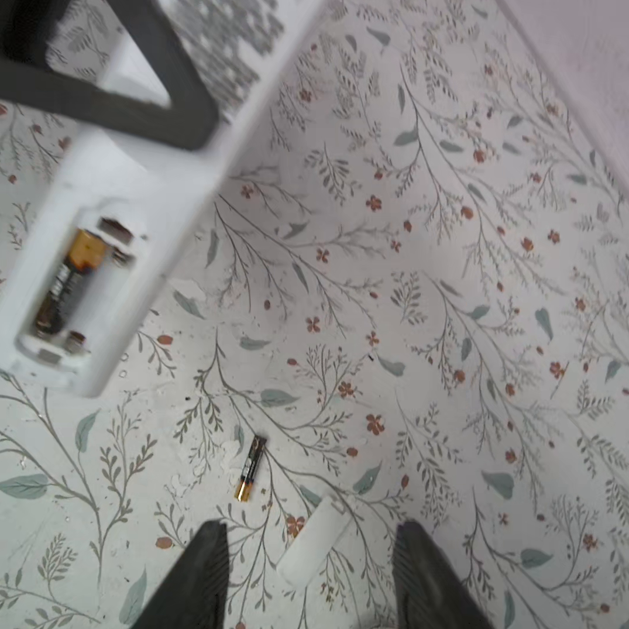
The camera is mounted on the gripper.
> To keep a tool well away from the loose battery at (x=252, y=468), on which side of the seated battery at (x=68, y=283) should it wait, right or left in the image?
left
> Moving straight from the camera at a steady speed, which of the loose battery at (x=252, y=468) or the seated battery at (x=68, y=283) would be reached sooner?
the seated battery
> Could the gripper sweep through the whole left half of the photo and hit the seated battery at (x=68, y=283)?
yes
